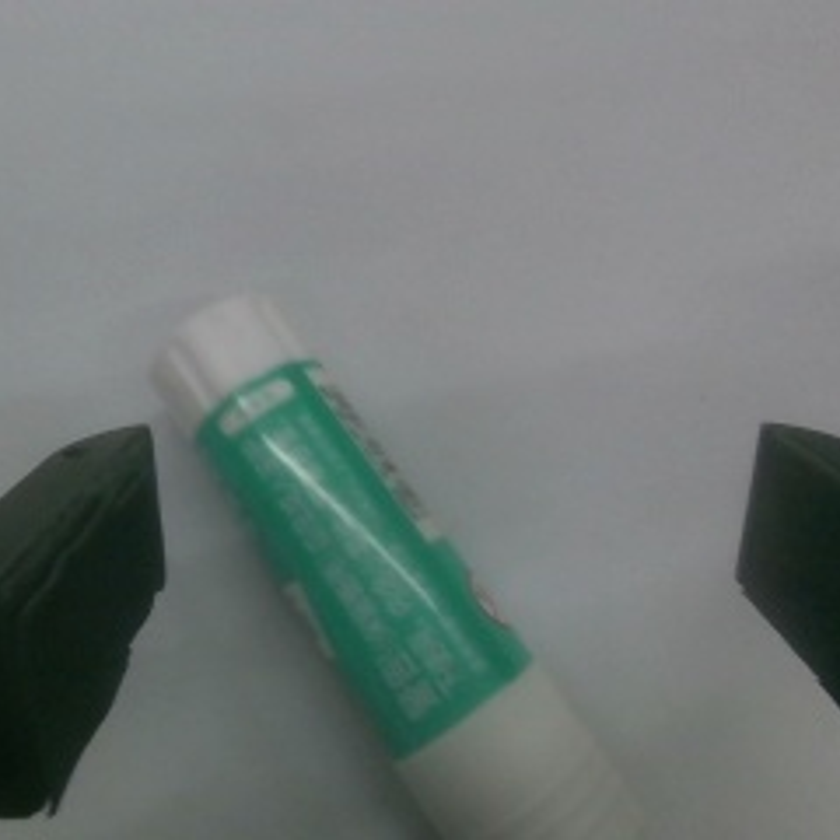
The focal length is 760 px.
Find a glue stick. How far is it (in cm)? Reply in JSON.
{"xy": [509, 775], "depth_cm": 9.7}
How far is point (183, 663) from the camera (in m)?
0.119
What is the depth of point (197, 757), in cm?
11.4
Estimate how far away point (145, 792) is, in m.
0.112
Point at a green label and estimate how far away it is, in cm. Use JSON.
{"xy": [425, 652], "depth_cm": 10.2}
